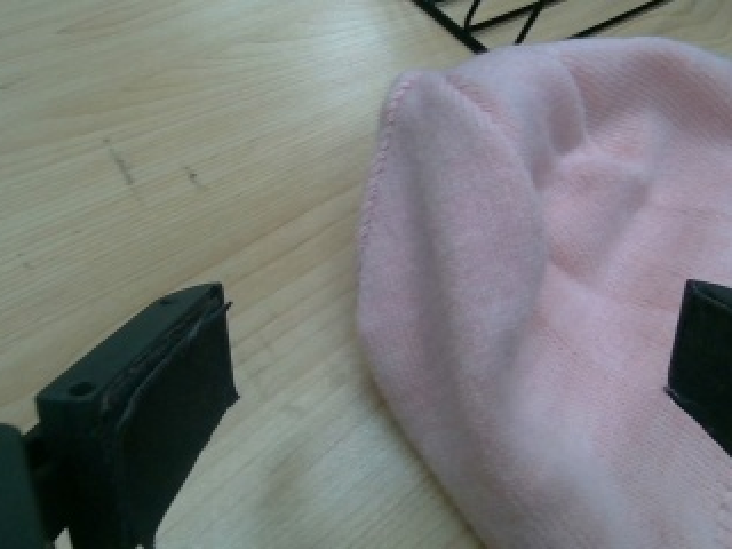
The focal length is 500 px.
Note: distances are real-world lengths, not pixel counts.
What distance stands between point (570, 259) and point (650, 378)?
0.050 metres

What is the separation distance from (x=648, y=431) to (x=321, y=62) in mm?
206

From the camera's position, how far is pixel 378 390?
6.11 inches

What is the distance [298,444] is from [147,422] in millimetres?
84

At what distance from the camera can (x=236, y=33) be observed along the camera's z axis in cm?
24.8

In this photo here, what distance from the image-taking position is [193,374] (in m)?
0.081

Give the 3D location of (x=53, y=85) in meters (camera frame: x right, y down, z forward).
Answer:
(-0.136, -0.083, 0.224)

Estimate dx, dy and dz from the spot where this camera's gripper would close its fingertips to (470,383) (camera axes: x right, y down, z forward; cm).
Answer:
(1.1, 2.1, 1.6)

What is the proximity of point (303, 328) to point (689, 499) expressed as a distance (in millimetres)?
128

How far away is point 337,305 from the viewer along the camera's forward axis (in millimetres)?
171

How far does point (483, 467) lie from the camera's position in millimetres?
129

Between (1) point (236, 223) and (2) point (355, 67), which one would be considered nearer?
(1) point (236, 223)

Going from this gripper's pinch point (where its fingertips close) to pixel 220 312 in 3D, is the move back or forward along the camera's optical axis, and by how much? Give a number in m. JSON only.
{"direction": "back", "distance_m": 0.021}

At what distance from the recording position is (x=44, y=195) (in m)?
0.193

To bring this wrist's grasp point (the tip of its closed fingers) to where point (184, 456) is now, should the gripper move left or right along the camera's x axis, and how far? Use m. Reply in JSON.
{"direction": "left", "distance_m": 0.044}

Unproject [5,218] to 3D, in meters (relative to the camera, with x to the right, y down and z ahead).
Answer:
(-0.130, -0.020, 0.187)

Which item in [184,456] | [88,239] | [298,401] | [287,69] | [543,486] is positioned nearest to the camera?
[184,456]

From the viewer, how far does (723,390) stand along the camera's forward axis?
7.9 centimetres

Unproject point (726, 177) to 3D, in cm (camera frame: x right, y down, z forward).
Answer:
(15.1, -4.1, 19.7)

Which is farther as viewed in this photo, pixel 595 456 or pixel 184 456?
pixel 595 456

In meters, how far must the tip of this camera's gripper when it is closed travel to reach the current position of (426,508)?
0.063

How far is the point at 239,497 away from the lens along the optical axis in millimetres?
139

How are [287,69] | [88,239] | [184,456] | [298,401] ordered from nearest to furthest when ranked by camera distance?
[184,456]
[298,401]
[88,239]
[287,69]

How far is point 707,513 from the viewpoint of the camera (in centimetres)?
13.6

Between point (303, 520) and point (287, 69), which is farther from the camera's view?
point (287, 69)

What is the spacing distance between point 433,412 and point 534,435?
0.093ft

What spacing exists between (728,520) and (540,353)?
0.069 meters
